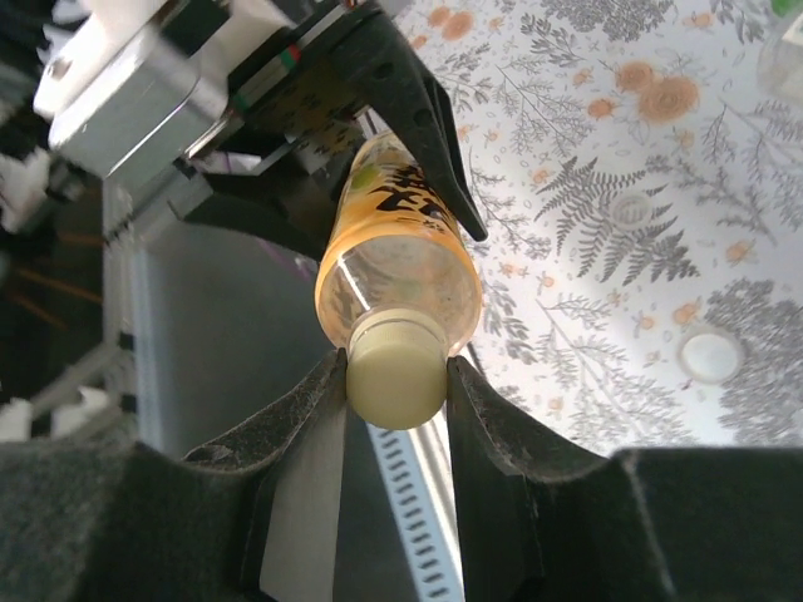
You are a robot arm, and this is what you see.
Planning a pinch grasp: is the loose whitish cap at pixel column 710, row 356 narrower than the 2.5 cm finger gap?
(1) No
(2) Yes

(1)

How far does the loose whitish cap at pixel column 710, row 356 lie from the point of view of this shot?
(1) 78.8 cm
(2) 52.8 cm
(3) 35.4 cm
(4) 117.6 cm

(3)

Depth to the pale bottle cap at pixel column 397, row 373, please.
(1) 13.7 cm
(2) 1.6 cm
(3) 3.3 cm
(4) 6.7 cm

(1)

